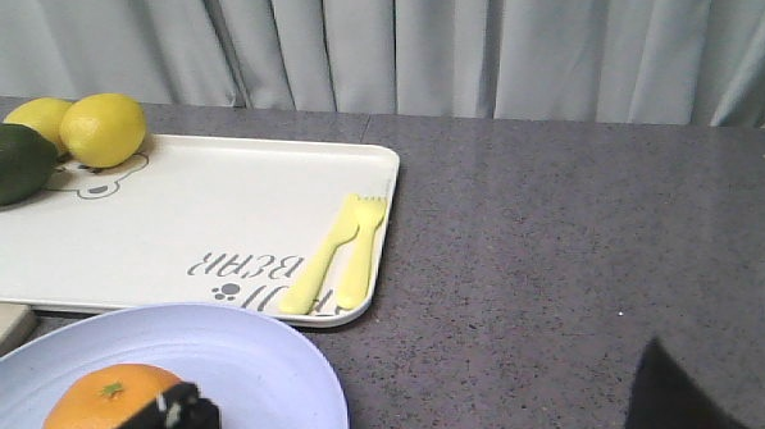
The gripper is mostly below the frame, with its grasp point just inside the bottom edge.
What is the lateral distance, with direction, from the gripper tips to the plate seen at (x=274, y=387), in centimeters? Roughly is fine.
left 8

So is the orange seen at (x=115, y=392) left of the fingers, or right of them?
left

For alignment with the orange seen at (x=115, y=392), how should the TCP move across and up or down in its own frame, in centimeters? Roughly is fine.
left 15 and down 10

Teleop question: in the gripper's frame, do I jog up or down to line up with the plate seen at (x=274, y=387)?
down

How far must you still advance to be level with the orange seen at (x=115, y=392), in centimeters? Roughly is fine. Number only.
17

